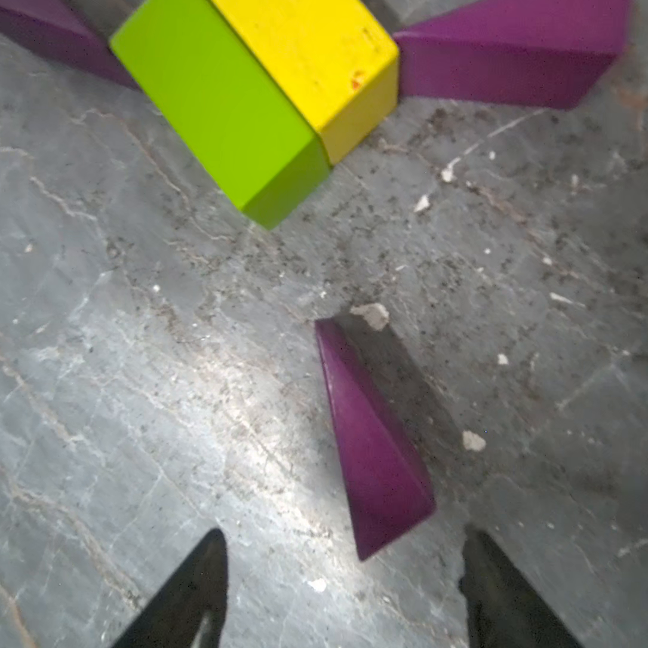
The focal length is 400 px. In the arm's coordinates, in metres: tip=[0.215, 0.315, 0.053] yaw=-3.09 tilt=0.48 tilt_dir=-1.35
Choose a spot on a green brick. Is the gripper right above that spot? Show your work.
Green brick: pixel (192, 65)
Where the gripper would land: (360, 518)
Error right in the picture ≈ -0.047 m
Error up in the picture ≈ 0.117 m
Picture right, in the arm's axes = (cos(yaw), sin(yaw)) = (cos(-3.09), sin(-3.09)) = (-0.999, -0.052)
Picture up, in the arm's axes = (-sin(yaw), cos(yaw)) = (0.052, -0.999)
Move = error right * picture right + error up * picture up = -0.047 * (-0.999, -0.052) + 0.117 * (0.052, -0.999) = (0.053, -0.114) m
Goal = tip + move = (0.215, 0.315) + (0.053, -0.114) = (0.268, 0.201) m
Distance to move = sqrt(0.053^2 + (-0.114)^2) = 0.126 m
Lined up (within 0.02 m)? 0.126 >= 0.02, so no
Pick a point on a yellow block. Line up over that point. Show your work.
Yellow block: pixel (303, 23)
Where the gripper would land: (360, 518)
Error right in the picture ≈ -0.016 m
Error up in the picture ≈ 0.125 m
Picture right, in the arm's axes = (cos(yaw), sin(yaw)) = (cos(-3.09), sin(-3.09)) = (-0.999, -0.052)
Picture up, in the arm's axes = (-sin(yaw), cos(yaw)) = (0.052, -0.999)
Move = error right * picture right + error up * picture up = -0.016 * (-0.999, -0.052) + 0.125 * (0.052, -0.999) = (0.022, -0.124) m
Goal = tip + move = (0.215, 0.315) + (0.022, -0.124) = (0.237, 0.191) m
Distance to move = sqrt(0.022^2 + (-0.124)^2) = 0.126 m
Lined up already (within 0.02 m)? 0.126 >= 0.02, so no
